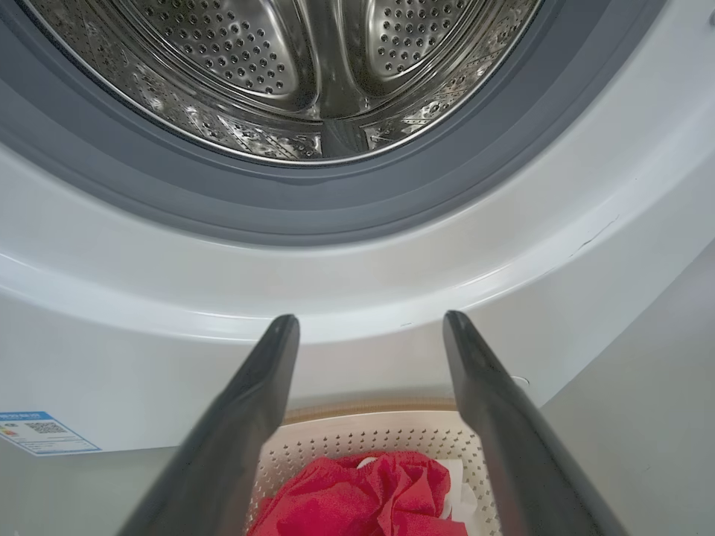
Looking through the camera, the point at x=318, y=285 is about 0.277 m away.
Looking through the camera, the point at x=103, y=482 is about 0.389 m away.
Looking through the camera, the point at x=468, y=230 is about 0.261 m away.
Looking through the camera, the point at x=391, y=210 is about 0.259 m away.
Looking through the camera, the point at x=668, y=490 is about 0.443 m away.
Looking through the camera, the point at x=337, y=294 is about 0.284 m away.
